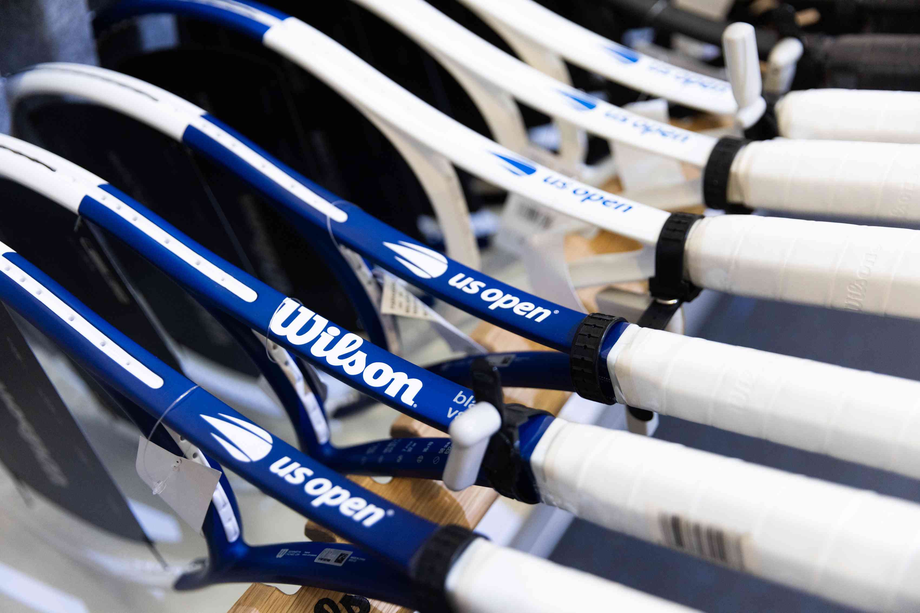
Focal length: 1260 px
Question: Identify the larger of the black plastic clip at pixel (x=506, y=436) and the barcode label at pixel (x=702, y=540).
Answer: black plastic clip

Question: Before I pick it up, is the white peg at pixel (x=469, y=444) wider than 3.2 cm?
Answer: Nope

Question: The hanging tag at pixel (x=423, y=312) and the black plastic clip at pixel (x=506, y=436): which one is nearer to the camera?
Answer: black plastic clip

Question: Width of the black plastic clip at pixel (x=506, y=436) please. Give it in centimeters. Round it.
Answer: 3

